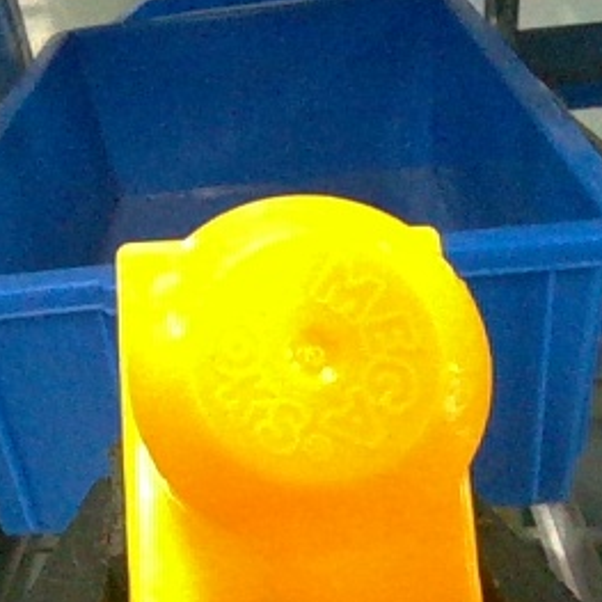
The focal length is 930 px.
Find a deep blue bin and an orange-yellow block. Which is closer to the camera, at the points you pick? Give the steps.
Deep blue bin: pixel (12, 404), depth ~ 46.7 cm
Orange-yellow block: pixel (310, 358), depth ~ 6.8 cm
Compare the depths: 6.8 < 46.7
Answer: orange-yellow block
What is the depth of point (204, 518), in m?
0.074
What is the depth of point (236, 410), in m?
0.067
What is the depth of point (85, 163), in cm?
81.7
